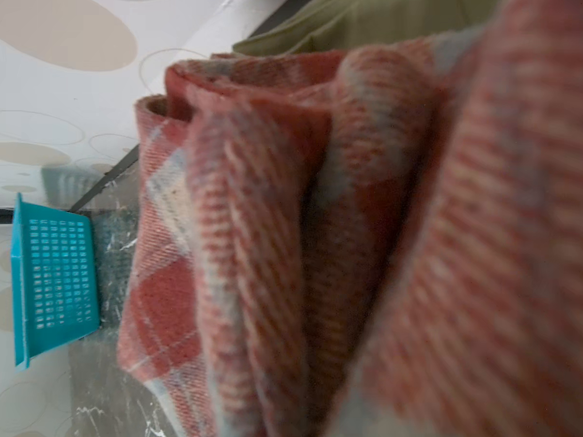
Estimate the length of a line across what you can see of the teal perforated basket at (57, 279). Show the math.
Real size: about 21.5 cm
Edges: (51, 207), (57, 347)
Size in pixels = sqrt((57 - 51)^2 + (347 - 207)^2) = 140 px
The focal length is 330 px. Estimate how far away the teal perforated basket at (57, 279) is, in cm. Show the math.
Depth = focal length * real size / size in pixels = 330 * 21.5 / 140 = 50.7 cm
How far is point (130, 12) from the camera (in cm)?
24.0
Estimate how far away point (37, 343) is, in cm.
48.7
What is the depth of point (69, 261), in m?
0.55
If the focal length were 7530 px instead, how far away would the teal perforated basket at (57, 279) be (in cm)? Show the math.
Depth = focal length * real size / size in pixels = 7530 * 21.5 / 140 = 1156.4 cm
